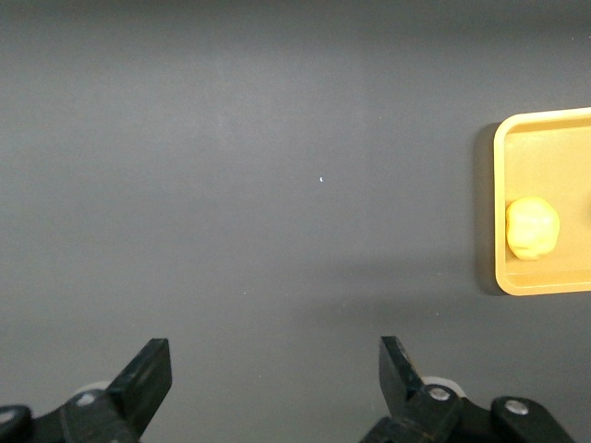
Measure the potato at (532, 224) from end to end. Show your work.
Physical size ≈ 9.2 cm
Endpoints: (532, 196), (532, 260)
Apparent size = 260 - 196 = 64 px
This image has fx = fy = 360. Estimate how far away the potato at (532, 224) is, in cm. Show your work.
Depth = focal length · physical size / apparent size = 360 · 9.2 / 64 = 51.7 cm
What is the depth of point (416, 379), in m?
0.117
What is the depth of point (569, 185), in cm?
53.1
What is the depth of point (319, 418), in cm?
59.9
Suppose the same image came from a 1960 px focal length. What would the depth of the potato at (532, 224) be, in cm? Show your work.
Depth = focal length · physical size / apparent size = 1960 · 9.2 / 64 = 281.8 cm
